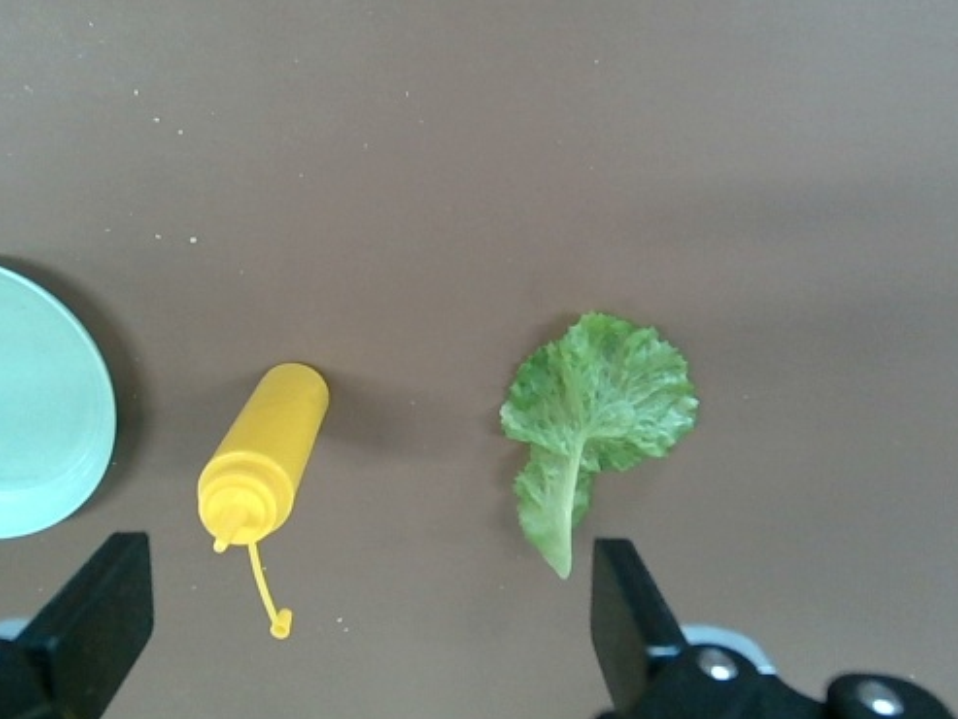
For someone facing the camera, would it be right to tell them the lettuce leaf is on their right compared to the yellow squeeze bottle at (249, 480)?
no

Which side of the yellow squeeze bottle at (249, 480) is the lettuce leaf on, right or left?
right

